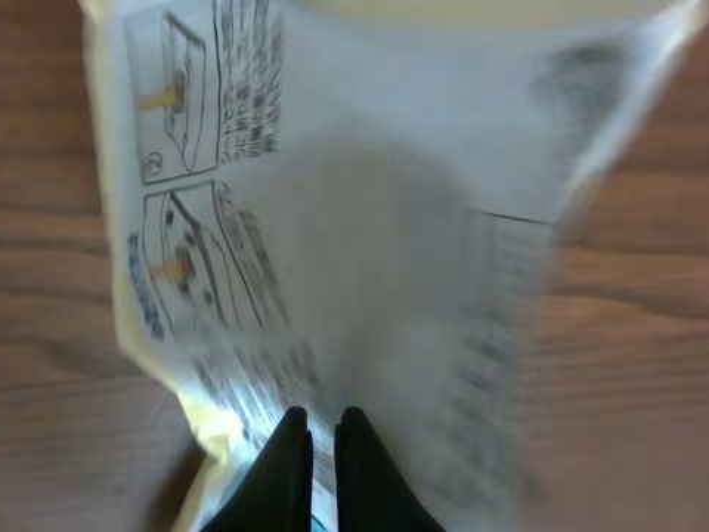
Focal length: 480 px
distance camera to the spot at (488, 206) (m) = 0.143
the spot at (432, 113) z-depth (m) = 0.132
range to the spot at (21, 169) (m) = 0.117
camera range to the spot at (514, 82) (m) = 0.134
